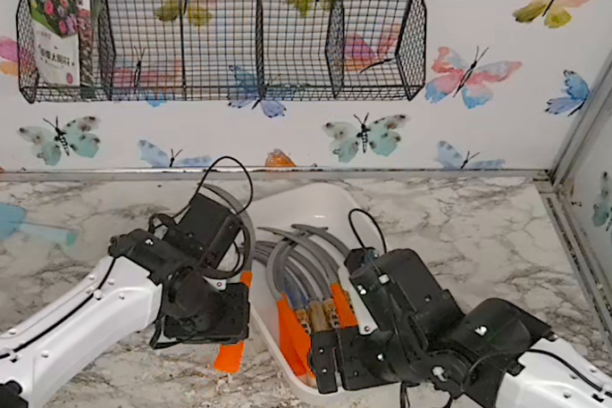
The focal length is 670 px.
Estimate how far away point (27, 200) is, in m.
1.201
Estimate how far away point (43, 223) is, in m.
1.164
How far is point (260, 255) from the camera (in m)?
1.113
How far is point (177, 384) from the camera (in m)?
0.971
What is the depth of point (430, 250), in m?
1.127
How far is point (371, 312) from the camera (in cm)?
63.0
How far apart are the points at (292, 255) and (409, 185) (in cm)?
28.4
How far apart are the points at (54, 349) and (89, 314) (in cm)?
4.6
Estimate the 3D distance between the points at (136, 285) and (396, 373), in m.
0.270
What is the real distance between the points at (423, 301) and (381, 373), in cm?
11.8
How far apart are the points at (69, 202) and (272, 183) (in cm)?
36.8
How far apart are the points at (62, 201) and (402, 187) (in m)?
0.613
